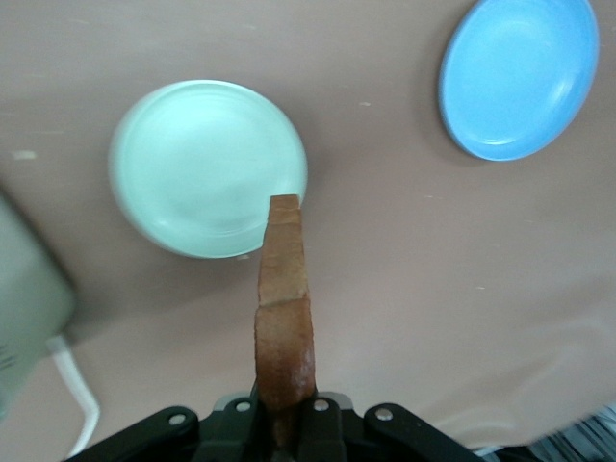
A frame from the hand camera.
Operator: Pixel (x=467, y=376) is how far from the camera?
Robot: 66.1 centimeters.
Operator: depth of pixel (x=132, y=193)
Robot: 40.6 centimeters.
Operator: What distance separates pixel (x=158, y=374) from pixel (x=418, y=143)?
Robot: 49.1 centimeters.
Operator: Estimate, in the real 3D scene, the distance from pixel (x=132, y=193) to pixel (x=511, y=325).
Robot: 61.1 centimeters.
